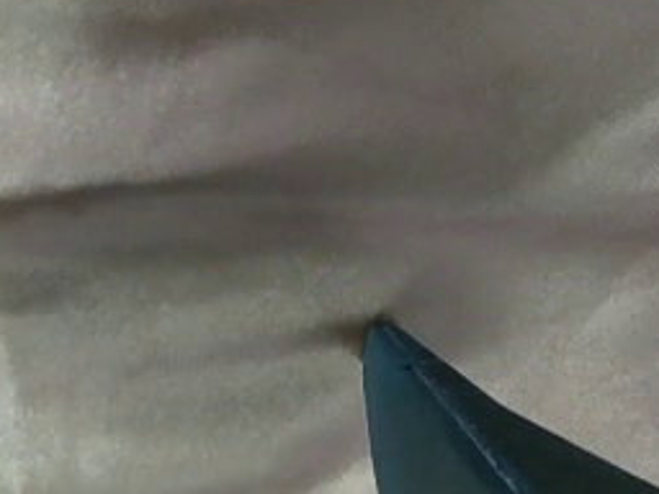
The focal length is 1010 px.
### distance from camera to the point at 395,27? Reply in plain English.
0.123m or so.

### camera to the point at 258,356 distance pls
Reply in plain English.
It's about 0.160m away.

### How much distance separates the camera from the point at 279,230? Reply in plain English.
Somewhere near 0.144m.

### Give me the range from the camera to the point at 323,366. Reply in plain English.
Around 0.160m.

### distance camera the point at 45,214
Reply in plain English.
About 0.145m from the camera.

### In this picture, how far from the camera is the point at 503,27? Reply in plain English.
Its depth is about 0.123m.

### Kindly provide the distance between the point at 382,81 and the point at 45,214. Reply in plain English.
0.053m

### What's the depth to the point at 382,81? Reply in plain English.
0.128m or so.

